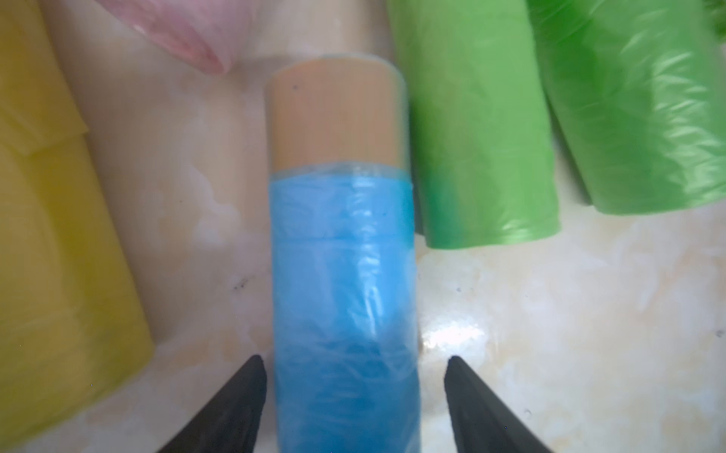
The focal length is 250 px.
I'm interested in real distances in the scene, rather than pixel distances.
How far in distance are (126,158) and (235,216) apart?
0.138 ft

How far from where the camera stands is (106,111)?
0.296 ft

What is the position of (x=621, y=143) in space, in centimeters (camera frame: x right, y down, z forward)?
(9.1, -2.6, 8.6)

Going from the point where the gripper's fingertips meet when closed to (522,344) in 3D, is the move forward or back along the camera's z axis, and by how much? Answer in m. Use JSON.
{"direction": "forward", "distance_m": 0.018}

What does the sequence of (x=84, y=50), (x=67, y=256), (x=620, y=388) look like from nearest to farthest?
(x=67, y=256) < (x=84, y=50) < (x=620, y=388)

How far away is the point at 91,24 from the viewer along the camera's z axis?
0.09 metres

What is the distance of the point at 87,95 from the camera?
0.292 ft

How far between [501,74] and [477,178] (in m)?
0.03

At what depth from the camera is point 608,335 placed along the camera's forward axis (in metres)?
0.12

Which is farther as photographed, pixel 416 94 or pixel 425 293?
pixel 425 293

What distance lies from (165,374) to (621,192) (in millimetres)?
180

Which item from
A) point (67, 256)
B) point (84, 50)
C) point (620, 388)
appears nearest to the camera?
point (67, 256)

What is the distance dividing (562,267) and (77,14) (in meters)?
0.21

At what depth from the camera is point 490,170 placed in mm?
70

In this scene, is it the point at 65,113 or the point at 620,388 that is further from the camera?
the point at 620,388

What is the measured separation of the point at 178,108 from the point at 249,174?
0.03 metres

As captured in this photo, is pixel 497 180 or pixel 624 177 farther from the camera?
pixel 624 177

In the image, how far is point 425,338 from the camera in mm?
107

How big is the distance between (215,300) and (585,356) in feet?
0.54

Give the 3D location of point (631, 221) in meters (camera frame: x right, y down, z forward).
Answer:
(0.132, -0.002, 0.121)

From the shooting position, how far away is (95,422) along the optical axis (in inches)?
3.60

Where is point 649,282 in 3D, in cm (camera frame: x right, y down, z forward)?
(14.3, 2.6, 12.3)

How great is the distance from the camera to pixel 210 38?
0.07 meters

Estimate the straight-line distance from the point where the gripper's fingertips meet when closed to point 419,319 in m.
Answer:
0.03

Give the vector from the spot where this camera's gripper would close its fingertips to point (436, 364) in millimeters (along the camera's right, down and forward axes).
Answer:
(35, 5, 13)

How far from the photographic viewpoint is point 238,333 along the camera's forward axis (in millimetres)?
97

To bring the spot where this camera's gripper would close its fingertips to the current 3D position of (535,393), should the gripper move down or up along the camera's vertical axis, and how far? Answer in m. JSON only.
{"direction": "down", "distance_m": 0.021}
